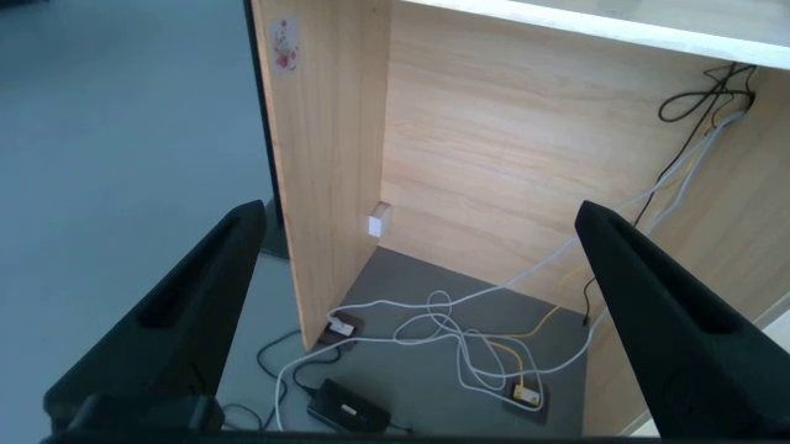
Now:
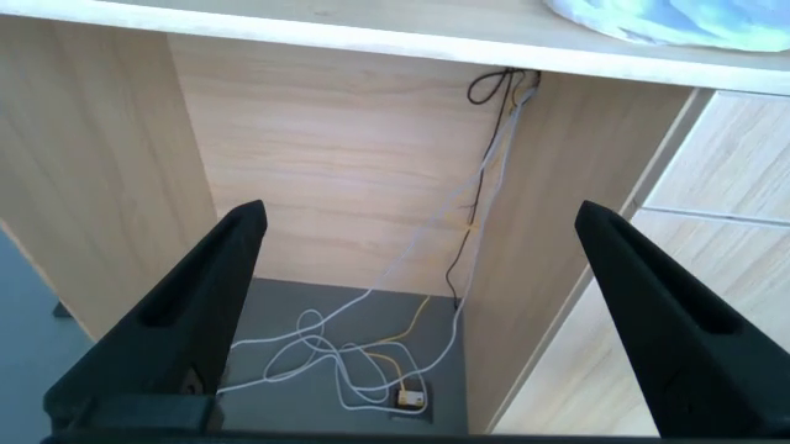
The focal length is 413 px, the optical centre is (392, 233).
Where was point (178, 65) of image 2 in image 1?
[393, 52]
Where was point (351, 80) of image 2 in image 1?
[544, 83]
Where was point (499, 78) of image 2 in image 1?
[700, 98]
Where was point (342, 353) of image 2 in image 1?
[466, 336]
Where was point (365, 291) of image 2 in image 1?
[495, 287]
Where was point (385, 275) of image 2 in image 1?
[517, 275]
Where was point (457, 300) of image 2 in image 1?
[588, 317]
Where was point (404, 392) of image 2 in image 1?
[521, 388]
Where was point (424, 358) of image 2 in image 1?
[544, 362]
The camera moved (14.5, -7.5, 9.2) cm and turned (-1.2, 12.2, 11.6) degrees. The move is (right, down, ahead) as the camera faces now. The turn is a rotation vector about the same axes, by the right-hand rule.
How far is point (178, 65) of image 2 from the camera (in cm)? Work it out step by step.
Same point in image 1: (393, 52)
Lens distortion: small
Corrected for the turn = (393, 52) rotated by (1.2, -12.2, -11.6) degrees = (265, 48)
Parallax in x = 265 - 178 = 87 px
Pixels from centre = 265 - 392 = -127 px
Depth = (focal length · move right - pixels from centre · move ahead) / parallax = (413 · 14.5 - (-127) · 9.2) / 87 = (5988.5 - (-1168.4)) / 87 = 7156.9 / 87 = 82.3 cm
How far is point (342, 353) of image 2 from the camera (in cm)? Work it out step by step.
Same point in image 1: (466, 336)
Lens distortion: small
Corrected for the turn = (466, 336) rotated by (1.2, -12.2, -11.6) degrees = (396, 317)
Parallax in x = 396 - 342 = 54 px
Pixels from centre = 396 - 392 = 4 px
Depth = (focal length · move right - pixels from centre · move ahead) / parallax = (413 · 14.5 - 4 · 9.2) / 54 = (5988.5 - 36.8) / 54 = 5951.7 / 54 = 110.2 cm
